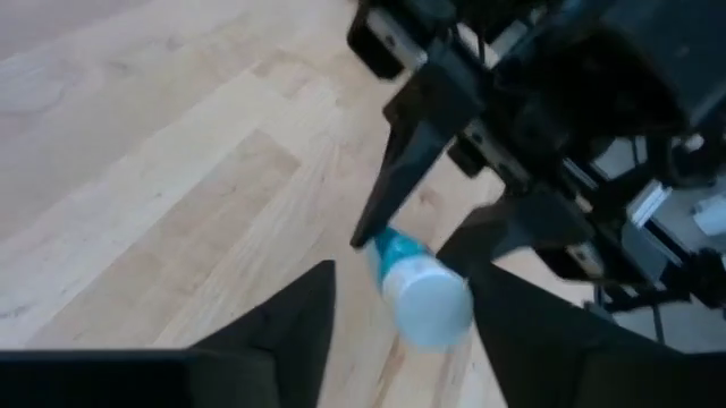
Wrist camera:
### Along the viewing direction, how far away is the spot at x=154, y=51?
29.4 cm

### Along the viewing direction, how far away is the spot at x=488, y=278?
9.1 cm

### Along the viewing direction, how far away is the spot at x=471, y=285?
10.3 cm

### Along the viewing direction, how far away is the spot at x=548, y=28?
14.6 cm

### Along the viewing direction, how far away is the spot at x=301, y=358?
7.1 cm

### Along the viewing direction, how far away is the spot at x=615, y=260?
16.9 cm

